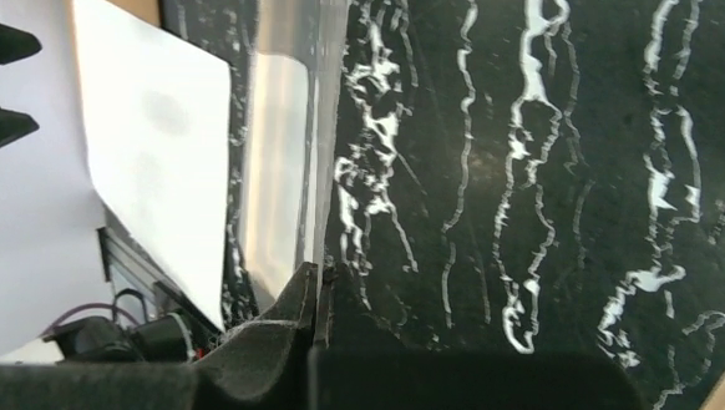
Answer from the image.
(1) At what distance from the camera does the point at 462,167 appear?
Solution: I'd say 28.8 cm.
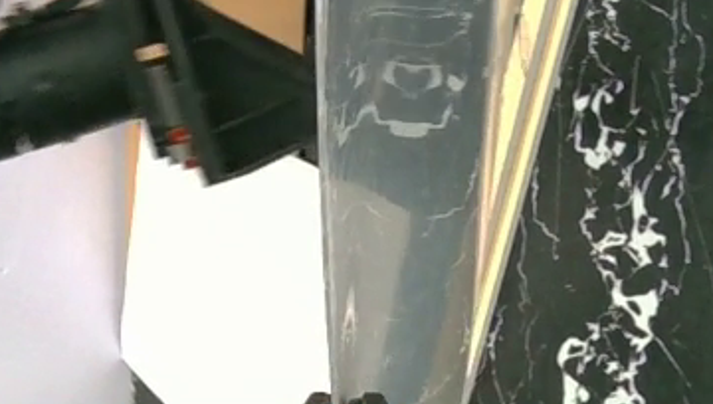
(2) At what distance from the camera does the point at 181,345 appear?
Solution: I'd say 82.3 cm.
